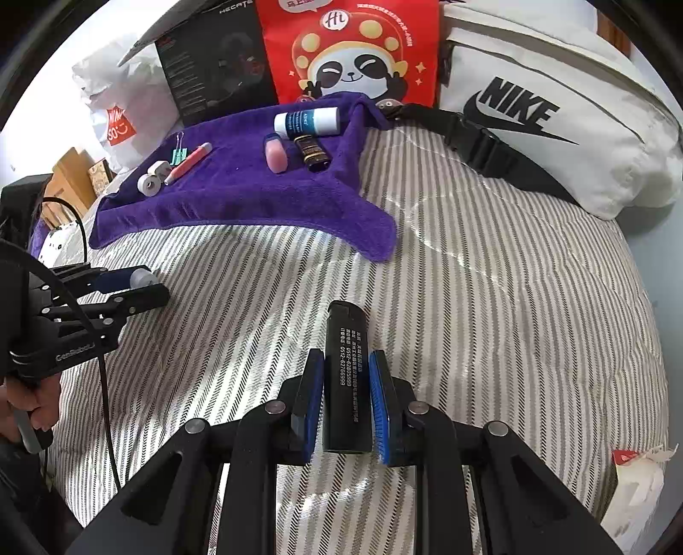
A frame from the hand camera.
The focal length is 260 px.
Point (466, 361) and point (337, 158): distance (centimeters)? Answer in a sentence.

The Euclidean distance from point (466, 361) to point (337, 158) measures 17.1 centimeters.

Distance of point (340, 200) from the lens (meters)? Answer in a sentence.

The z-distance from the camera to point (340, 200) is 0.165 meters.

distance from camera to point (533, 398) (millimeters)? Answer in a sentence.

The camera sees point (533, 398) at a depth of 113 millimeters.

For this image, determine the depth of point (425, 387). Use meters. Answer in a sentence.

Seen from the camera, point (425, 387) lies at a depth of 0.128 meters.

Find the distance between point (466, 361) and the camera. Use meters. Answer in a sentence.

The camera sees point (466, 361) at a depth of 0.132 meters.

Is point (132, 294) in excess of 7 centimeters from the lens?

yes

